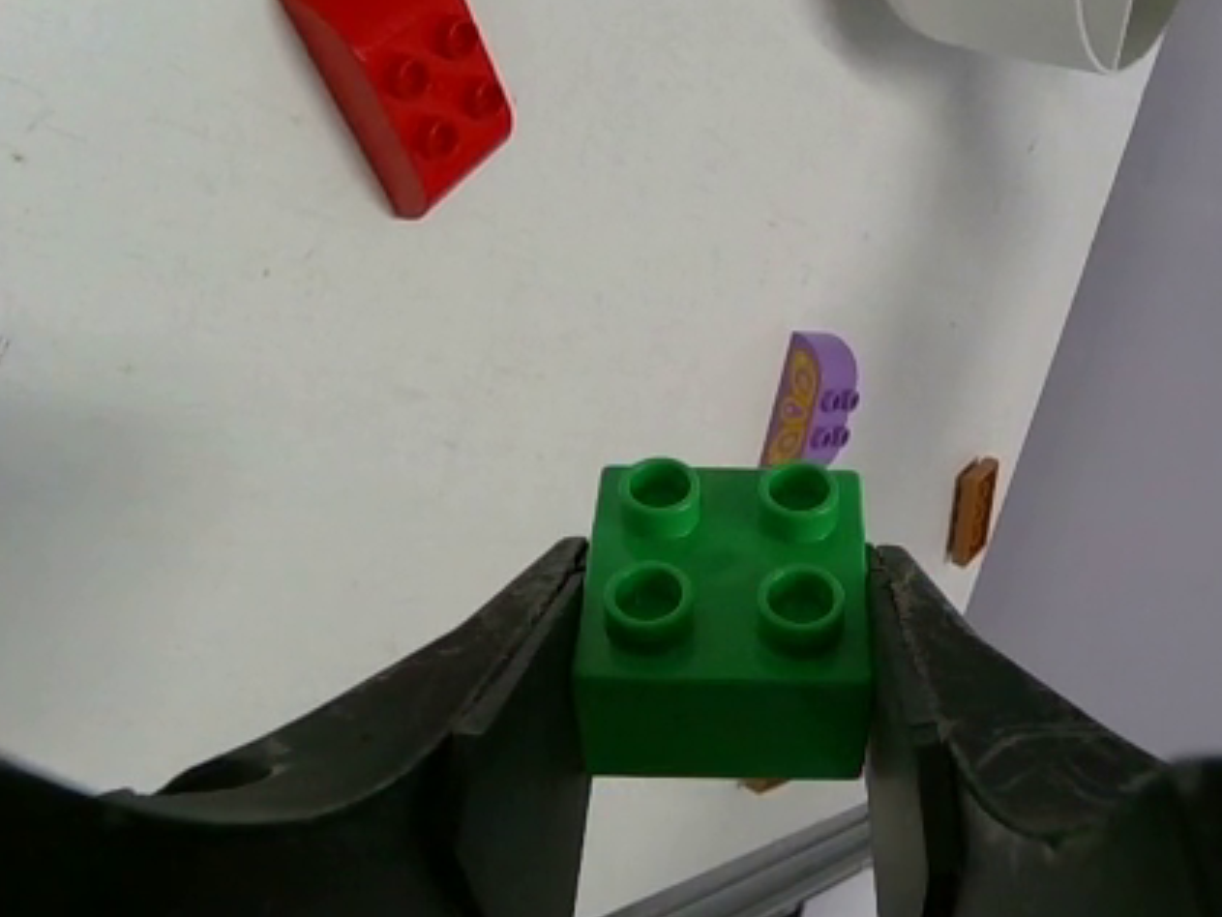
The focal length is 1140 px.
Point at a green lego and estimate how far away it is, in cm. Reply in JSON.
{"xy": [721, 645], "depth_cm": 11.8}
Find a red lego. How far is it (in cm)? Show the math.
Pixel: (384, 24)
Edges: (334, 99), (474, 23)
Span in pixels = sqrt((474 - 334)^2 + (99 - 23)^2) = 159 px
Actual span ≈ 3.6 cm
Distance = focal length * actual span / span in pixels = 1140 * 3.6 / 159 = 25.8 cm
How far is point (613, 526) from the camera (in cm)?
12.9
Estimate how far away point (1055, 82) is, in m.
0.620
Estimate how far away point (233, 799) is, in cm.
6.5
